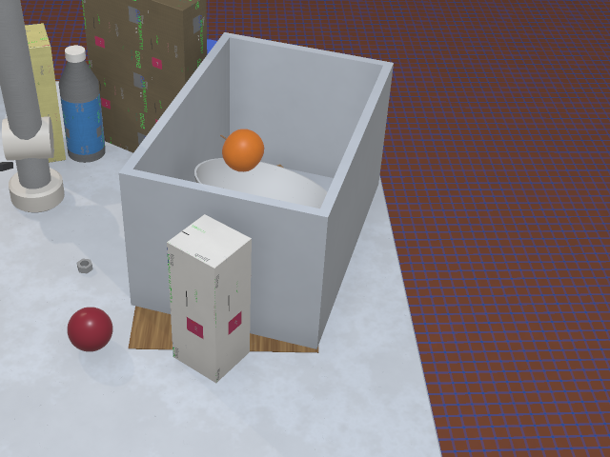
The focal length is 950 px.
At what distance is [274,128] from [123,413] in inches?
21.52

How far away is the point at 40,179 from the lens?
139.9cm

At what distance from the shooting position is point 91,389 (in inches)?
45.64

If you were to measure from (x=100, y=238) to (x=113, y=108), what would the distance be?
24.5 centimetres

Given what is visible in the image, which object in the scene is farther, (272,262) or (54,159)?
(54,159)

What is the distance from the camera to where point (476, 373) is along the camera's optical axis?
2.25 meters

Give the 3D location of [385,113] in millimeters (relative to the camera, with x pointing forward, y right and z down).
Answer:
(1409, 120, -171)

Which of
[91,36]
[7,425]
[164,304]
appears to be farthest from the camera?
[91,36]

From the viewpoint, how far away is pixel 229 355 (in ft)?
3.85

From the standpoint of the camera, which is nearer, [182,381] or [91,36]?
[182,381]

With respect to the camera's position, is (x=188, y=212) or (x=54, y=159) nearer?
(x=188, y=212)

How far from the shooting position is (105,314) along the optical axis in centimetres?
119.4

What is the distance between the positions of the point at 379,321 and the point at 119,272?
0.37m

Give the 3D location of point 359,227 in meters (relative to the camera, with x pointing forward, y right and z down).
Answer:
(1.395, 0.081, -0.002)

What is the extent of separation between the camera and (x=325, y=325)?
49.56 inches

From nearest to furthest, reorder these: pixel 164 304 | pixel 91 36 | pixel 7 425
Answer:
pixel 7 425 < pixel 164 304 < pixel 91 36

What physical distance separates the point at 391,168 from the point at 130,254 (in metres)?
1.74

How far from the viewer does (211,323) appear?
1.11 m

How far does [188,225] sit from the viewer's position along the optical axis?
3.795 ft

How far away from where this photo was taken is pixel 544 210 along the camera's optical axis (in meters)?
2.75

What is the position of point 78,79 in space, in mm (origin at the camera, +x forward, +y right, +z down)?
(1435, -343, -226)

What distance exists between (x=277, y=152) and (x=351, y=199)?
302mm

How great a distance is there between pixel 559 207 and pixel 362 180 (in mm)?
1597
